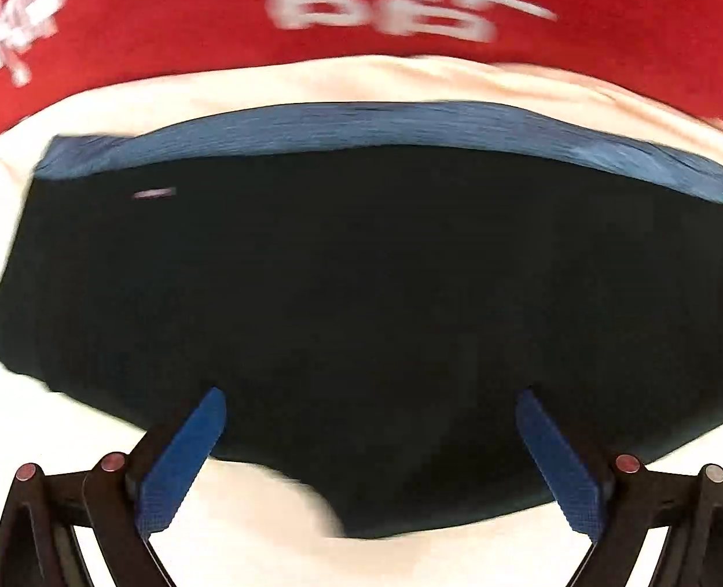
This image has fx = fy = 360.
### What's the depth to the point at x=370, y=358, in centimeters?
~13.0 cm

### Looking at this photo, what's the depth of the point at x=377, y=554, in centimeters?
~14.4 cm

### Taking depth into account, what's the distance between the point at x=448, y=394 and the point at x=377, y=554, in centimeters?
~10.2 cm

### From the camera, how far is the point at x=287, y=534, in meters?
~0.149 m

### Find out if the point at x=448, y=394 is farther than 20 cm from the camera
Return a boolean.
false

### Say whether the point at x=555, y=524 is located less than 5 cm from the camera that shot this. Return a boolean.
false

